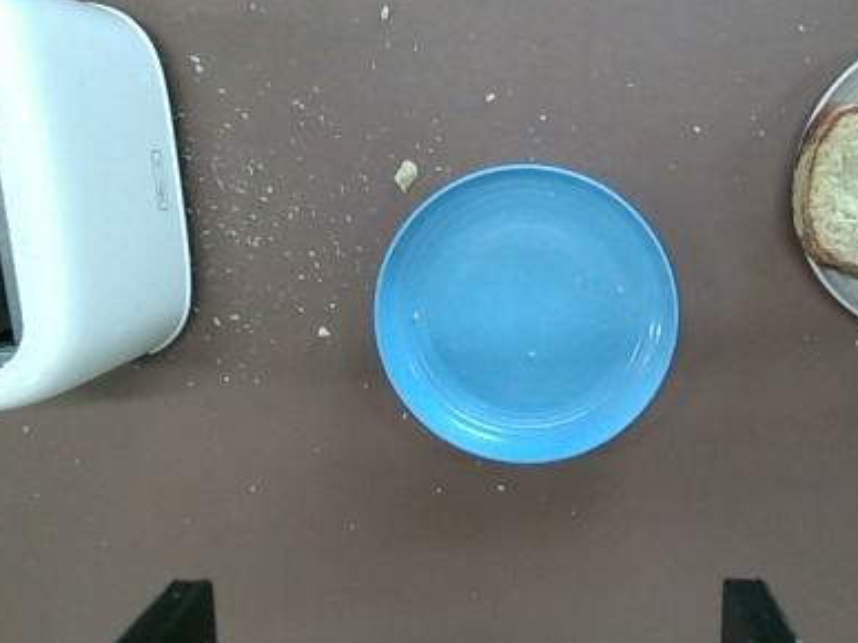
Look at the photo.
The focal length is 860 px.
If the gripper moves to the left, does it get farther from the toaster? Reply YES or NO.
NO

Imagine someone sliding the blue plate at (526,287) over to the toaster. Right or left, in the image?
Left

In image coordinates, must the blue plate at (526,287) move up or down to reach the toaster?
Up

